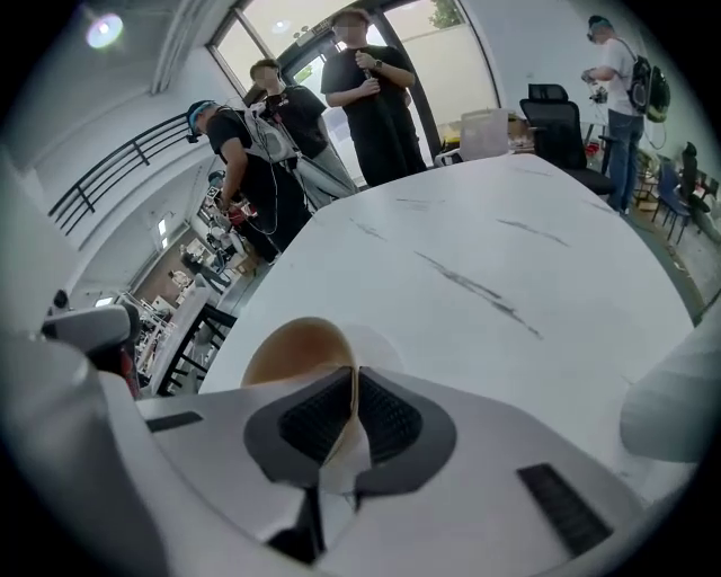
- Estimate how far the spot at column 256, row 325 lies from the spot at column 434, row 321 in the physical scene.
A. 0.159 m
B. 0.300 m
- B. 0.300 m
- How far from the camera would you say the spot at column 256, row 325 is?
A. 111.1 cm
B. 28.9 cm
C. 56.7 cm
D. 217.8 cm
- B. 28.9 cm
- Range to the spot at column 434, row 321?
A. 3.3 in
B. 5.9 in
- B. 5.9 in
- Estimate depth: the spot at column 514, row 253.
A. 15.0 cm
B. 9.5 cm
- A. 15.0 cm
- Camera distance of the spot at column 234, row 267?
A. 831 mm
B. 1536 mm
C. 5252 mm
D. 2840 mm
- D. 2840 mm
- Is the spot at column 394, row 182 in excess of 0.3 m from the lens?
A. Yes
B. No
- A. Yes
